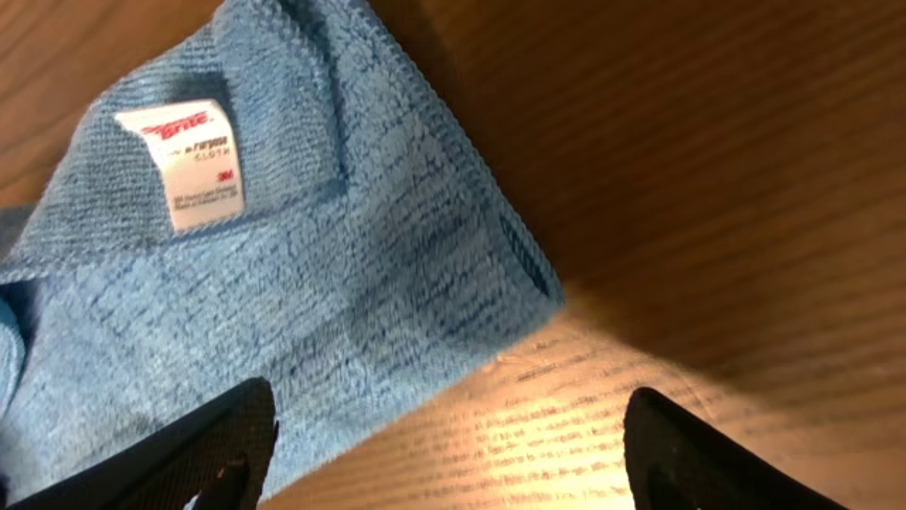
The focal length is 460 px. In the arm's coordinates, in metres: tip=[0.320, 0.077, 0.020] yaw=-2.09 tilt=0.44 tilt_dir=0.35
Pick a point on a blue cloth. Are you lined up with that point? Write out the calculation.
Blue cloth: at (354, 292)
Where the gripper would land: (489, 364)
Gap right in the picture ≈ -0.033 m
Gap up in the picture ≈ 0.020 m
Picture right, in the arm's axes = (cos(yaw), sin(yaw)) = (cos(-2.09), sin(-2.09)) = (-0.496, -0.868)
Picture up, in the arm's axes = (-sin(yaw), cos(yaw)) = (0.868, -0.496)
Move = gap right · picture right + gap up · picture up = -0.033 · (-0.496, -0.868) + 0.020 · (0.868, -0.496) = (0.034, 0.019) m
Target = tip + move = (0.320, 0.077) + (0.034, 0.019) = (0.354, 0.096) m
Length of the move = √(0.034² + 0.019²) = 0.039 m
Lined up (within 0.02 m)? 0.039 ≥ 0.02, so no
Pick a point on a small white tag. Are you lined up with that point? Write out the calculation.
Small white tag: at (184, 129)
Where the gripper would land: (489, 364)
Gap right in the picture ≈ -0.071 m
Gap up in the picture ≈ 0.061 m
Picture right, in the arm's axes = (cos(yaw), sin(yaw)) = (cos(-2.09), sin(-2.09)) = (-0.496, -0.868)
Picture up, in the arm's axes = (-sin(yaw), cos(yaw)) = (0.868, -0.496)
Move = gap right · picture right + gap up · picture up = -0.071 · (-0.496, -0.868) + 0.061 · (0.868, -0.496) = (0.088, 0.031) m
Target = tip + move = (0.320, 0.077) + (0.088, 0.031) = (0.408, 0.108) m
Length of the move = √(0.088² + 0.031²) = 0.093 m
Lined up (within 0.02 m)? 0.093 ≥ 0.02, so no
